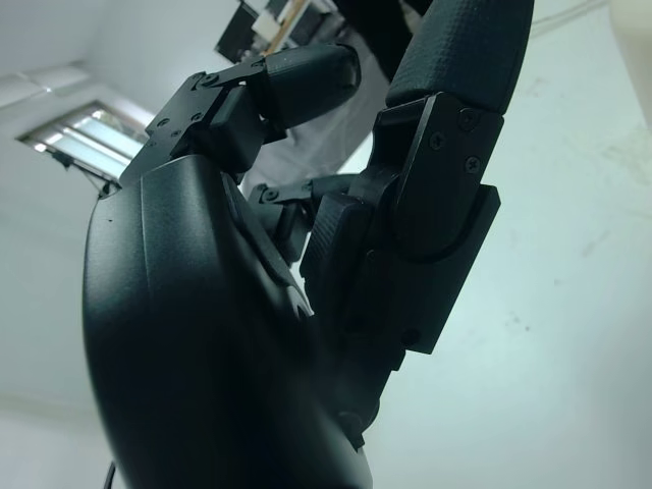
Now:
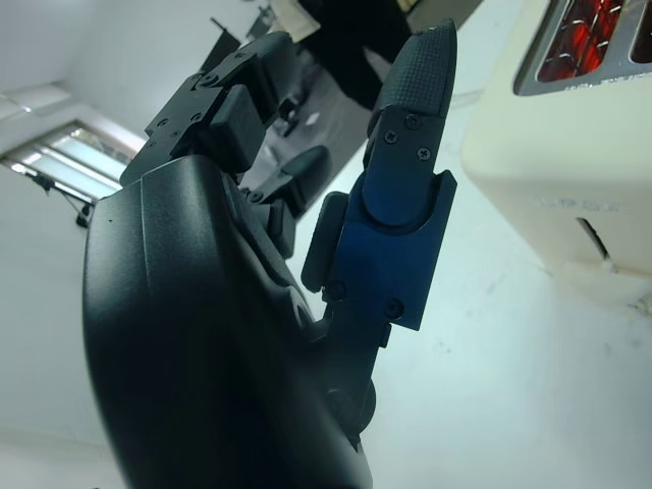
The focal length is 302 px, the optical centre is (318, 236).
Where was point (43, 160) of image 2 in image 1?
[64, 140]
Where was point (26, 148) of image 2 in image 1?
[48, 128]
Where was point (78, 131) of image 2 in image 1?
[99, 113]
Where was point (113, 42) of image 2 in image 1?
[131, 19]
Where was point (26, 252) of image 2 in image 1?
[49, 229]
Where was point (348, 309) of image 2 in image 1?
moved
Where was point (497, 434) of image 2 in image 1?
[605, 434]
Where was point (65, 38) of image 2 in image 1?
[84, 16]
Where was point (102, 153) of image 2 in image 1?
[123, 134]
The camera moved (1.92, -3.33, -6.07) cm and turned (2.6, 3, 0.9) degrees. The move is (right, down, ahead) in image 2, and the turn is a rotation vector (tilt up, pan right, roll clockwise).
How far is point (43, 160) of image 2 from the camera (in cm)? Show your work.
Match in image 1: (64, 140)
Lens distortion: small
Corrected for the turn = (64, 140) rotated by (-2.6, -3, -0.9) degrees = (38, 155)
Shift in x = 38 - 43 = -5 px, too small to triangulate
Estimated depth ≈ 318.4 cm
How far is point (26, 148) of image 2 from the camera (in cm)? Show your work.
Match in image 1: (48, 128)
Lens distortion: small
Corrected for the turn = (48, 128) rotated by (-2.6, -3, -0.9) degrees = (21, 143)
Shift in x = 21 - 26 = -5 px, too small to triangulate
Estimated depth ≈ 305.2 cm
